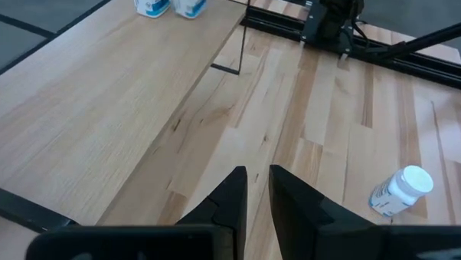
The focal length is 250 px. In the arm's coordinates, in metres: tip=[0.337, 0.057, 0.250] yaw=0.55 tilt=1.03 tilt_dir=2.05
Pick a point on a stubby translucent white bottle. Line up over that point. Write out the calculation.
Stubby translucent white bottle: pixel (396, 195)
Where the gripper would land: below the picture
Offset right in the picture ≈ 0.235 m
Offset up in the picture ≈ 0.091 m
Picture right, in the arm's axes = (cos(yaw), sin(yaw)) = (cos(0.55), sin(0.55)) = (0.853, 0.523)
Picture up, in the arm's axes = (-sin(yaw), cos(yaw)) = (-0.523, 0.853)
Move = offset right × picture right + offset up × picture up = 0.235 × (0.853, 0.523) + 0.091 × (-0.523, 0.853) = (0.153, 0.201) m
Target = tip + move = (0.337, 0.057) + (0.153, 0.201) = (0.490, 0.258) m
Distance to move = √(0.153² + 0.201²) = 0.253 m
Lined up before moving (within 0.02 m)? 0.253 ≥ 0.02, so no
